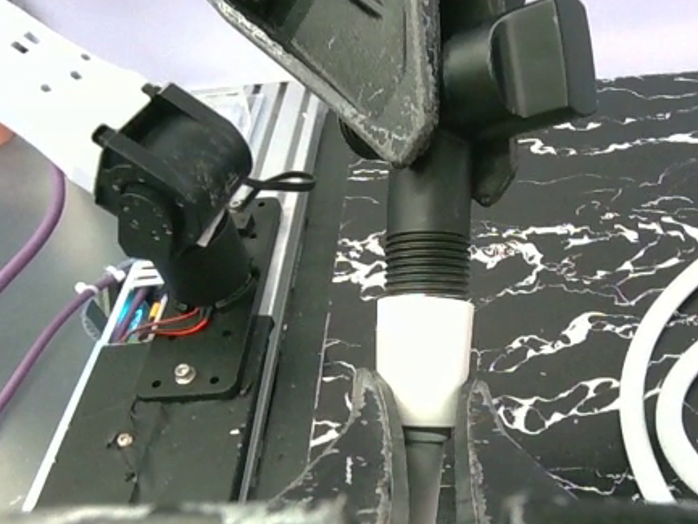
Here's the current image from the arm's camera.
In this image, is the matt black cylindrical fitting at x=429, y=194 narrower than 38 millimeters?
a. Yes
b. No
a
What length does the matt black cylindrical fitting at x=429, y=194 have?
a. 21 millimeters
b. 32 millimeters
b
